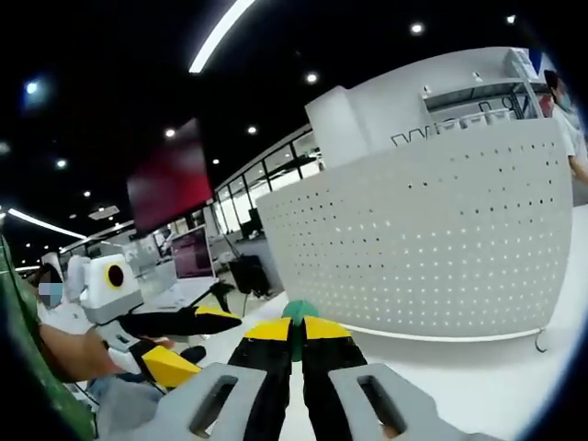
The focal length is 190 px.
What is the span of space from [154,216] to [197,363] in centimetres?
66.3

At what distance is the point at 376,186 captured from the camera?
0.962 feet

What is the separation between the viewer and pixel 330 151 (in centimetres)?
266.7

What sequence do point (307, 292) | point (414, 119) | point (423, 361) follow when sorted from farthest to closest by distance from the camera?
point (414, 119) > point (307, 292) > point (423, 361)

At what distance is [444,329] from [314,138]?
3.795 m

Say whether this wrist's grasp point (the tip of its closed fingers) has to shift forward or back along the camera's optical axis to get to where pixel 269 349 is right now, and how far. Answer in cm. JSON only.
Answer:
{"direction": "back", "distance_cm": 5.8}

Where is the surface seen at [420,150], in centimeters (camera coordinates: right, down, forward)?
(17.8, -11.2, 22.4)

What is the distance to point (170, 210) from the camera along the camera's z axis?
68.7 centimetres

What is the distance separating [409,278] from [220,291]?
0.857 m

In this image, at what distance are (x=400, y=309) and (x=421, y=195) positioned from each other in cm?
22.2

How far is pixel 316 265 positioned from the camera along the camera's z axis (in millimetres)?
444

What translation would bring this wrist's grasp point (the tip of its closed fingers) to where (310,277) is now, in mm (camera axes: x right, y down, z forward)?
(21, 67, 342)

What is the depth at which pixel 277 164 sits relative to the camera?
4425mm

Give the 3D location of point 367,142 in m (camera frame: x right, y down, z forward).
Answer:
(0.987, -1.180, 2.402)

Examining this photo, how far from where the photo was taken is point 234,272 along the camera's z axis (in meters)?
2.680

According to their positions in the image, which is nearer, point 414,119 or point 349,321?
point 349,321

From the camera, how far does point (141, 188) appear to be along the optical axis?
72.4 centimetres

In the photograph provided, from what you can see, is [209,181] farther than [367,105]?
No

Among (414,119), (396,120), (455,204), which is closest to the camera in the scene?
(455,204)

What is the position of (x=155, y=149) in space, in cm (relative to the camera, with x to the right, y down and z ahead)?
(-64.2, -35.5, 65.7)

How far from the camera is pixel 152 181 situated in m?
0.692

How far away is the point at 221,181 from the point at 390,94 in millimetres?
5353

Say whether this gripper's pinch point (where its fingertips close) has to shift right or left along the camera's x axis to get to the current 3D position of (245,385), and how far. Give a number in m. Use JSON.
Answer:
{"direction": "left", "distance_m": 0.028}

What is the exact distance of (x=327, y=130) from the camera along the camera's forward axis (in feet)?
8.480

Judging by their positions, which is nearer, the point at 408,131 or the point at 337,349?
the point at 337,349

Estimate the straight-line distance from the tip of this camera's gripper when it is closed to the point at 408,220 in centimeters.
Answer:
22.7

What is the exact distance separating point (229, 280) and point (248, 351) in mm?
3887
